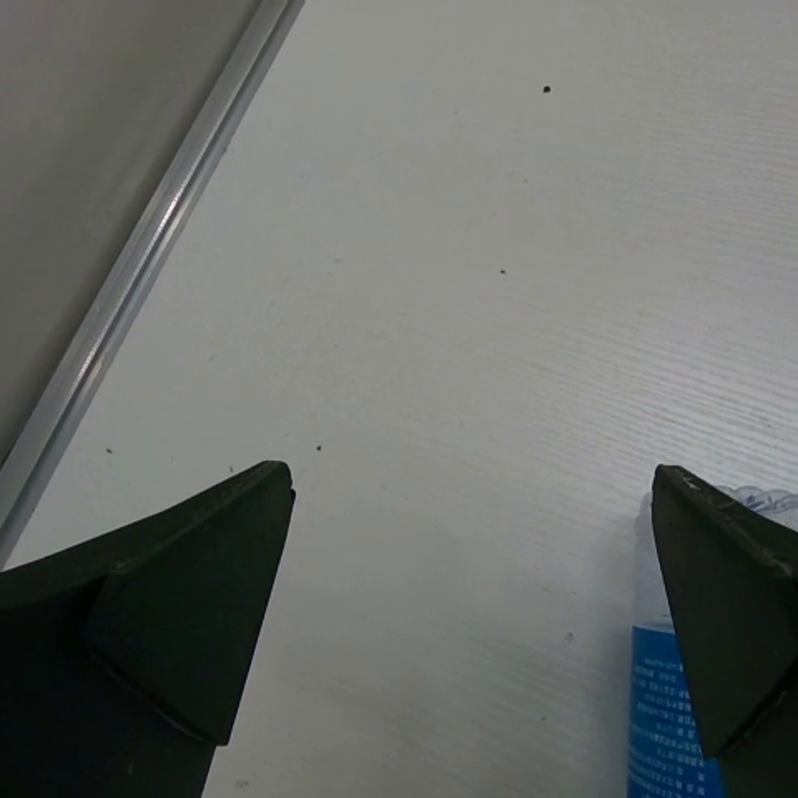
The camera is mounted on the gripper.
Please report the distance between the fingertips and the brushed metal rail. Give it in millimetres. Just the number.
311
